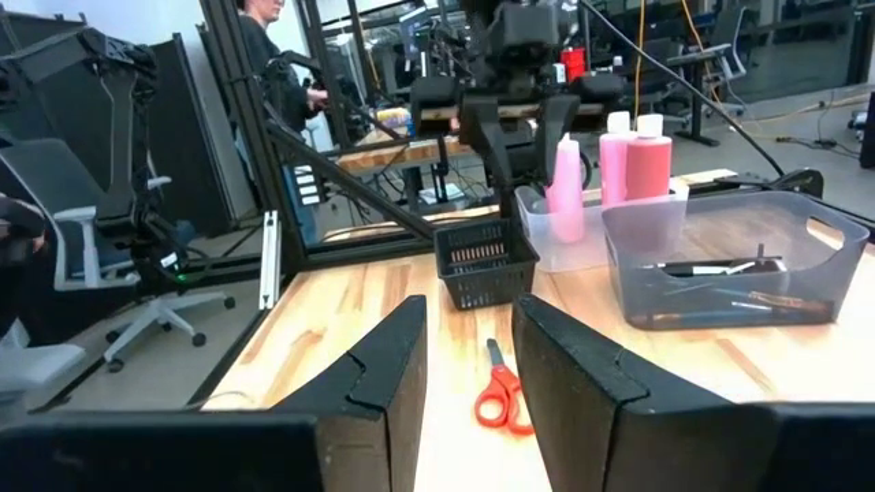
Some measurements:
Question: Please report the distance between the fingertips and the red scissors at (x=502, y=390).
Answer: 0.296 m

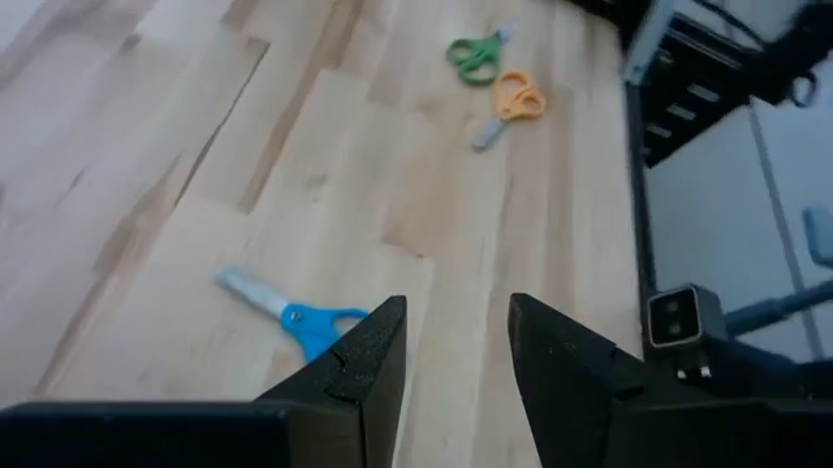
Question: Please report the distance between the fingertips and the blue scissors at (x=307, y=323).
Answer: 0.169 m

